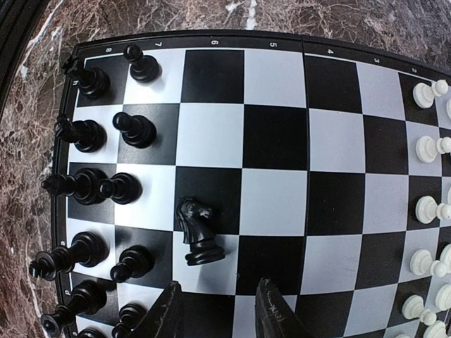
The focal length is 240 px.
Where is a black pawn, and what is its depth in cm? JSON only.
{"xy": [138, 132], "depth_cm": 10.8}
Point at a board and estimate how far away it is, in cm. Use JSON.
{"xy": [289, 132], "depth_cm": 11.3}
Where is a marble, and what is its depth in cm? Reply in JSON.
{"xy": [402, 27], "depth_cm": 13.0}
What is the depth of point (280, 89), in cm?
11.5
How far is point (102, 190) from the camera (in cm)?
9.3
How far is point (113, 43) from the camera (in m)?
0.122
